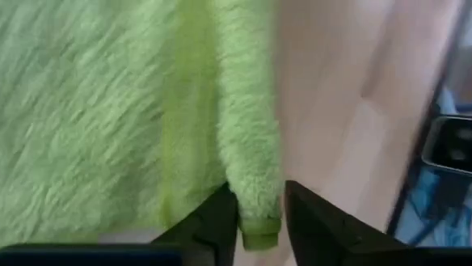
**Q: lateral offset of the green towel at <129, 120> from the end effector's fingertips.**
left by 0.050 meters

